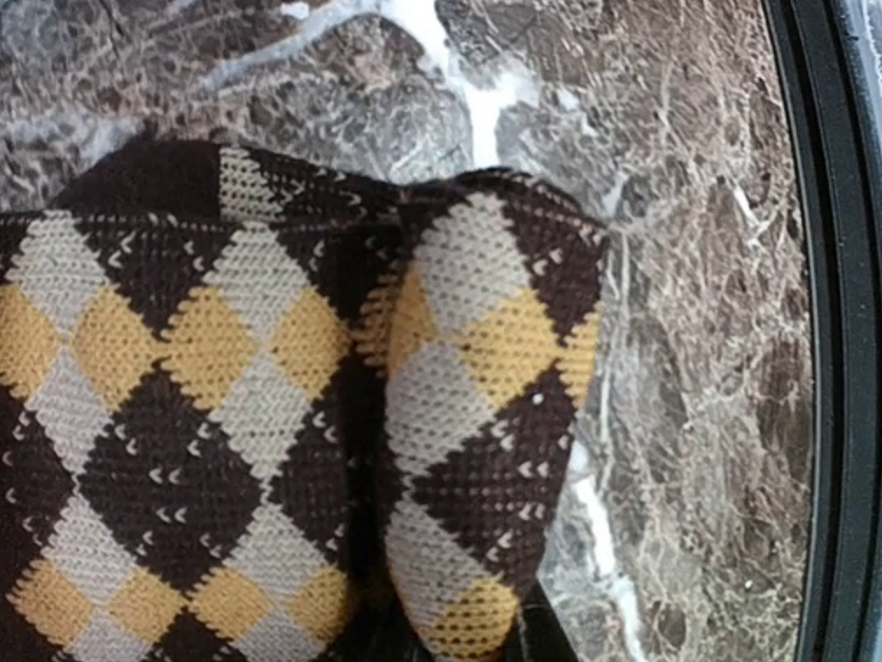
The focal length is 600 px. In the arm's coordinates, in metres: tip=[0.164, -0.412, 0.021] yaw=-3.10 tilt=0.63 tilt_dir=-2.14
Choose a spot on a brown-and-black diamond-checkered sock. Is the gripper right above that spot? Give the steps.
Brown-and-black diamond-checkered sock: pixel (237, 386)
Going straight down, the gripper lands at: (467, 588)
Gap right in the image ≈ -0.035 m
Gap up in the image ≈ 0.036 m
Image right, in the arm's axes = (cos(yaw), sin(yaw)) = (cos(-3.10), sin(-3.10)) = (-0.999, -0.042)
Image up, in the arm's axes = (-sin(yaw), cos(yaw)) = (0.042, -0.999)
Move = gap right × image right + gap up × image up = -0.035 × (-0.999, -0.042) + 0.036 × (0.042, -0.999) = (0.036, -0.034) m
Target = tip + move = (0.164, -0.412) + (0.036, -0.034) = (0.200, -0.446) m
Length of the move = √(0.036² + (-0.034)²) = 0.050 m
Lined up (within 0.02 m)? 0.050 ≥ 0.02, so no
